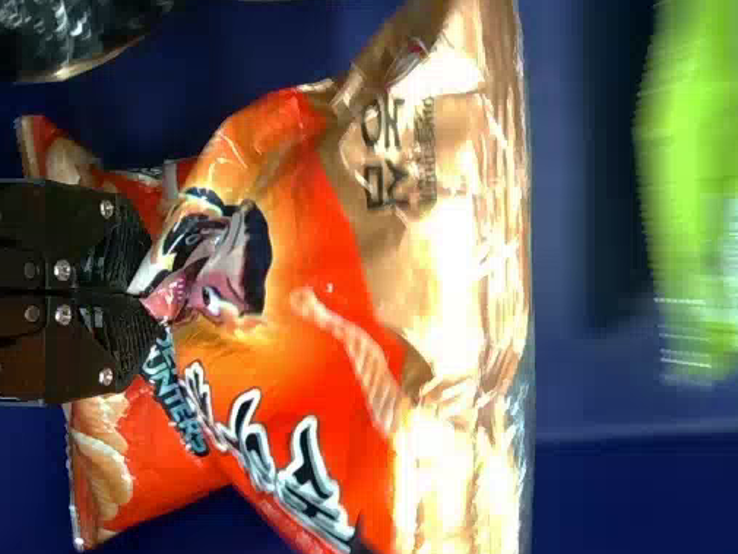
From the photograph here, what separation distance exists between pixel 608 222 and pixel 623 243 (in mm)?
10

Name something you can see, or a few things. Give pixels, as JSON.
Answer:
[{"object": "orange snack bag", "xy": [350, 249]}]

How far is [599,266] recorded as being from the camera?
0.760 feet

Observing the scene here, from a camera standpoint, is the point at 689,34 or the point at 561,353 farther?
the point at 561,353

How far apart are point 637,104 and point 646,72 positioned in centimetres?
1.2

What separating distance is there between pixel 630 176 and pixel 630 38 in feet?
0.167

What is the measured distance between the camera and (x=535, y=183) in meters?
0.228

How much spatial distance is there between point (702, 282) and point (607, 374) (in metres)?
0.071

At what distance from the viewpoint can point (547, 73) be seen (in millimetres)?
221

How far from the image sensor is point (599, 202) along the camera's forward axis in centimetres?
22.8

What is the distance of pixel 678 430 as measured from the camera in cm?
23.8

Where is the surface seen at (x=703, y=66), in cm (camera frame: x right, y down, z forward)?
(10.0, -6.3, 17.4)

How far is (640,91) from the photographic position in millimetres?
220

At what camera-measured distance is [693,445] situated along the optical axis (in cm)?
23.4

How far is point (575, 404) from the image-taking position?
0.789ft

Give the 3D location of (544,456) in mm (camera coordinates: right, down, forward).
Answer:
(72, 74, 237)
